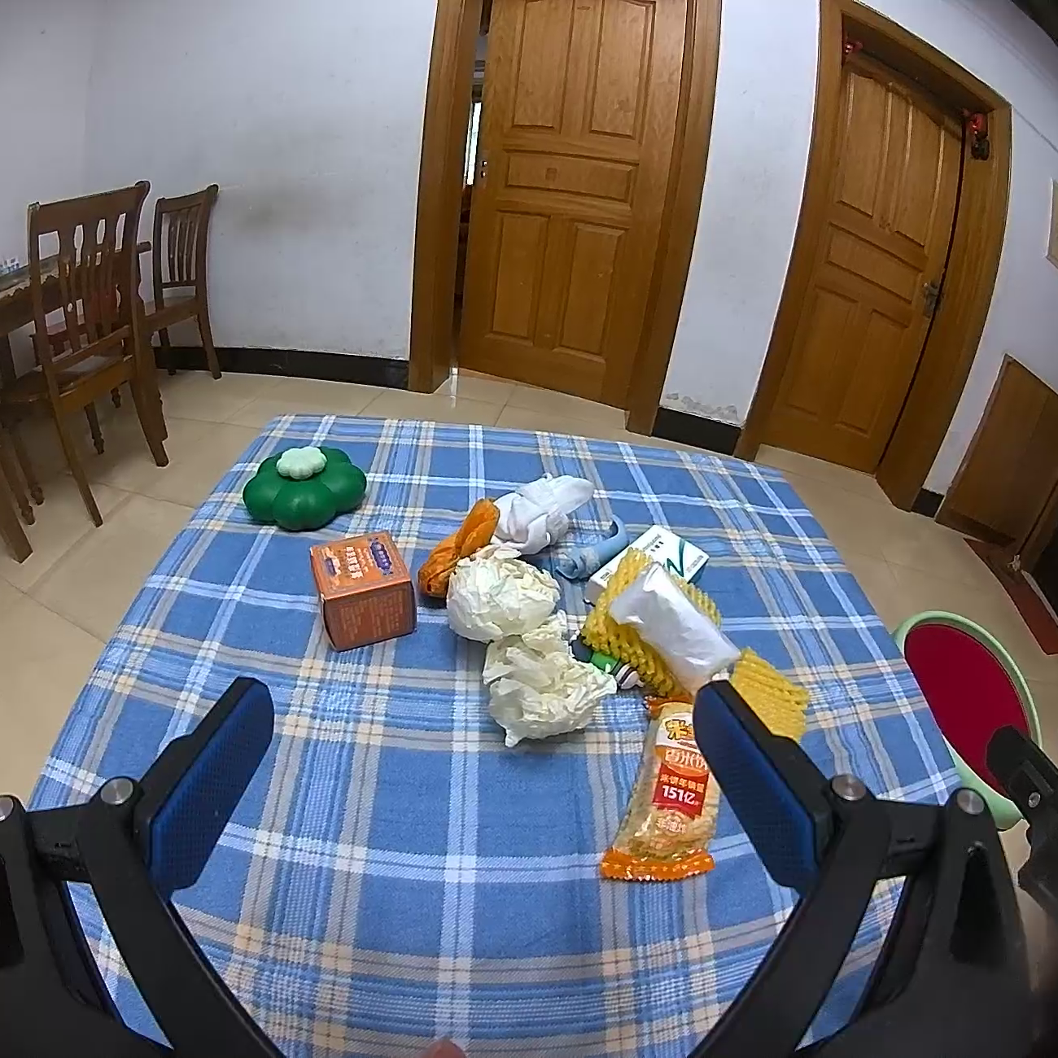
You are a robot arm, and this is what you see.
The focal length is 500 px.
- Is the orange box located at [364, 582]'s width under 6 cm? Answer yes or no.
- yes
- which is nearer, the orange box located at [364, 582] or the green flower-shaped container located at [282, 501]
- the orange box
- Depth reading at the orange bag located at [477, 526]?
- 28.8 cm
